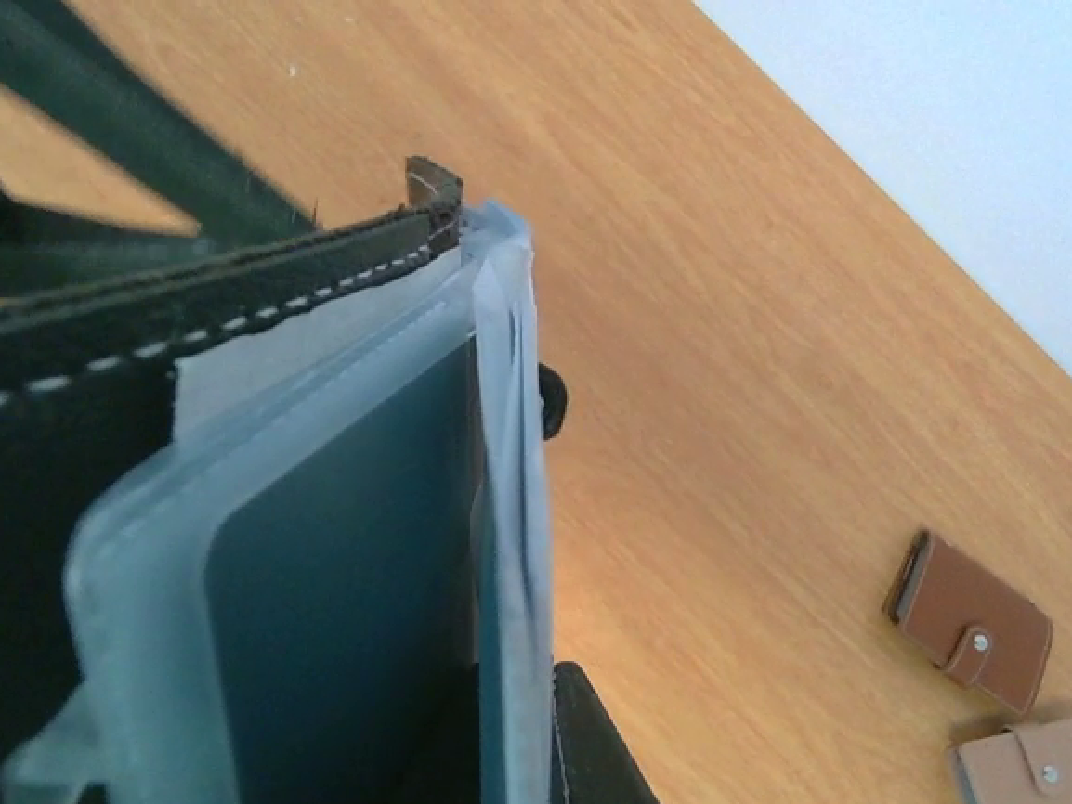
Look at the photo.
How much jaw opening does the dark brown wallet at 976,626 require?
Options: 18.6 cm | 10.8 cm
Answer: 10.8 cm
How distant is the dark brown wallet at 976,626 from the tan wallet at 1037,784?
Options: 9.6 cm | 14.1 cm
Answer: 9.6 cm
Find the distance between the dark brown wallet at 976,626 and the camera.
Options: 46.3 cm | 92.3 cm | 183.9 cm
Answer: 46.3 cm
